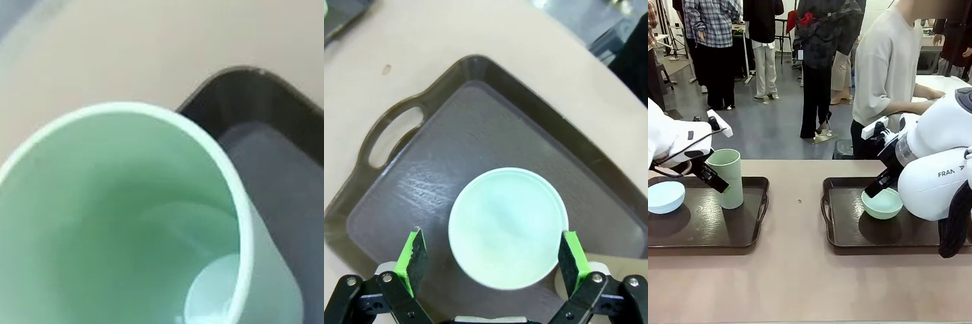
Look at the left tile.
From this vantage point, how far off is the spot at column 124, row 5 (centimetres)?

The distance from the camera to the spot at column 124, row 5 is 35.9 cm.

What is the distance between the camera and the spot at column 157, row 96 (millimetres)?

The spot at column 157, row 96 has a depth from the camera of 331 mm.

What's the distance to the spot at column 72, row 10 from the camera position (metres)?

From where the picture was taken, the spot at column 72, row 10 is about 0.370 m away.

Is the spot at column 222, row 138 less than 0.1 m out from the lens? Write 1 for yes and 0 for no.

0

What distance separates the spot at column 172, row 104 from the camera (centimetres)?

The z-distance from the camera to the spot at column 172, row 104 is 32.7 cm.

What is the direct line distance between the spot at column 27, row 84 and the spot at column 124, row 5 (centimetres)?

The estimated distance from the spot at column 124, row 5 to the spot at column 27, row 84 is 8.1 cm.

